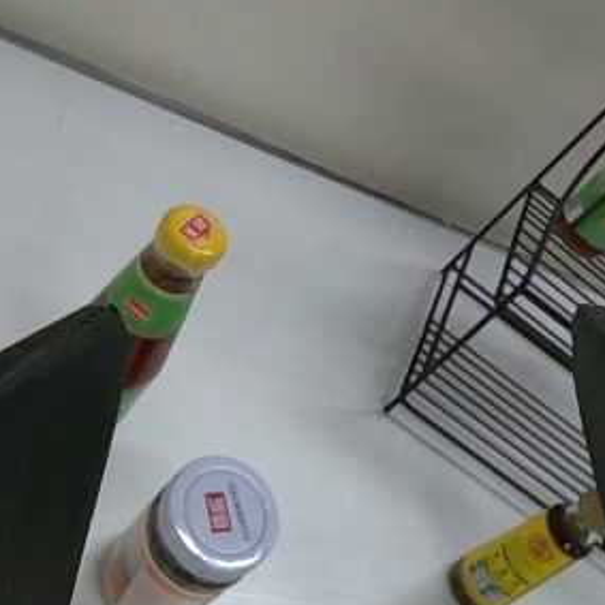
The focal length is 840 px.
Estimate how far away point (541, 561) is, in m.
0.53
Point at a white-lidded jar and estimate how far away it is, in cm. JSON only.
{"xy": [206, 533], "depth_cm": 40.1}
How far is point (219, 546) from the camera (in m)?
0.40
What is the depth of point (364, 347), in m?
0.69
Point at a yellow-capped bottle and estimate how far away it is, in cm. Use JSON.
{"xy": [152, 291], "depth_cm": 40.0}
